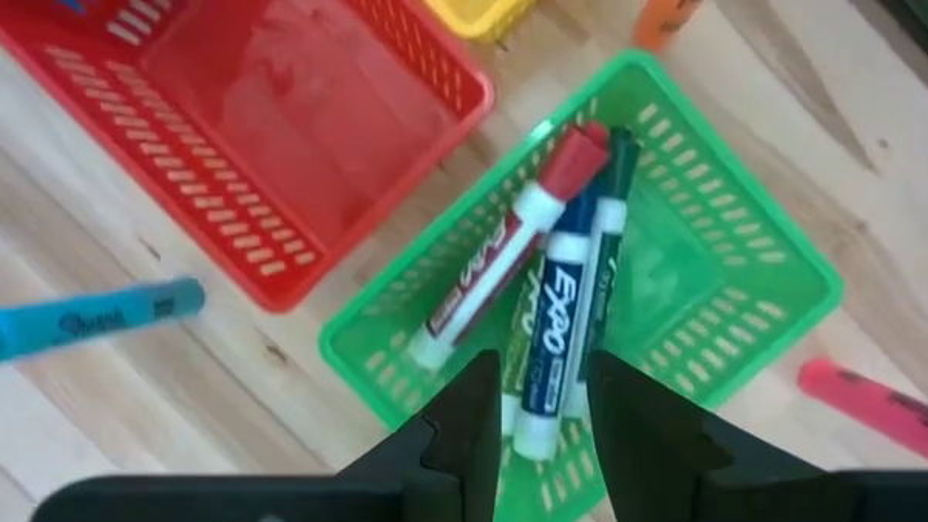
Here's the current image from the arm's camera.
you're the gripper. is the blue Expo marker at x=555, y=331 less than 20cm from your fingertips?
Yes.
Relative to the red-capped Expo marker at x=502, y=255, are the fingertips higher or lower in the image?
The fingertips are lower in the image.
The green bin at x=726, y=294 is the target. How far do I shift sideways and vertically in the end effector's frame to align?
Go 8.8cm right and 2.5cm down.
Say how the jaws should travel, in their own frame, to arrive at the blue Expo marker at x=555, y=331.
Go 1.3cm right, 3.2cm down and 8.2cm forward.
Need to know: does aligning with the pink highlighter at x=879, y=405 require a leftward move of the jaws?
No.
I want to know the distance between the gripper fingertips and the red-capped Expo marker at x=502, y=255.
The gap is 8.4cm.
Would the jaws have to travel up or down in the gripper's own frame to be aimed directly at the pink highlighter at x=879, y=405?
Move the gripper down.
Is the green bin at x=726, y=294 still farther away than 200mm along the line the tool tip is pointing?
No.
